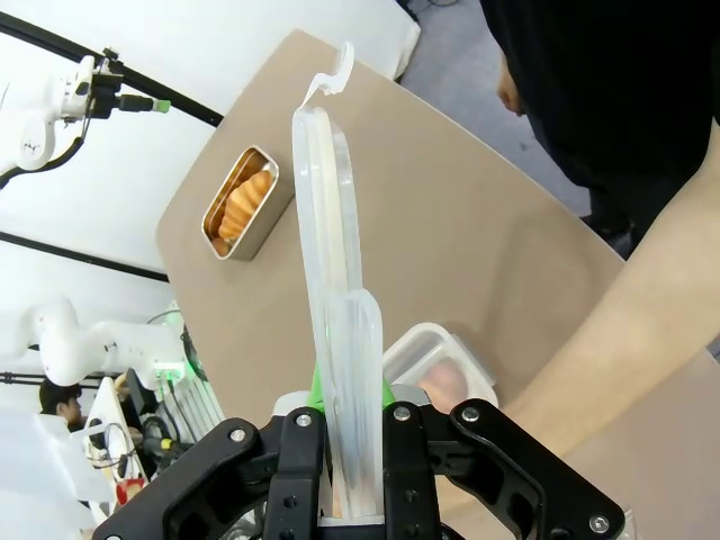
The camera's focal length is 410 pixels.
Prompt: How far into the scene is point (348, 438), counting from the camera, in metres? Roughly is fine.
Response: 0.11

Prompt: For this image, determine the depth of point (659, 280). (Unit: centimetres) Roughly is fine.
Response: 21

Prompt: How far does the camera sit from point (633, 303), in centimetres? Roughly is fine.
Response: 22

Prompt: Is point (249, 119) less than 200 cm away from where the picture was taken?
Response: Yes

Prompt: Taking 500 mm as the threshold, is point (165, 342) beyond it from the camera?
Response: Yes

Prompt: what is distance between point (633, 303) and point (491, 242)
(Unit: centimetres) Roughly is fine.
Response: 25

